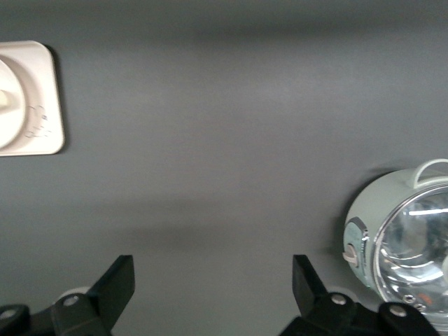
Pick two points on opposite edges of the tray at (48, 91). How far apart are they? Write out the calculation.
Physical size ≈ 23.0 cm
Opposite edges: (32, 40), (32, 155)
Apparent size = 155 − 40 = 115 px
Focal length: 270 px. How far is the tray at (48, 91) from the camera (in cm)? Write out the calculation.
Distance = focal length × physical size / apparent size = 270 × 23.0 / 115 = 54.0 cm
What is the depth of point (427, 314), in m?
0.435
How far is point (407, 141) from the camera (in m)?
0.520
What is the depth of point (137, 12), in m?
0.516
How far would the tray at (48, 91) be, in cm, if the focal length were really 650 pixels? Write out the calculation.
Distance = focal length × physical size / apparent size = 650 × 23.0 / 115 = 130.0 cm
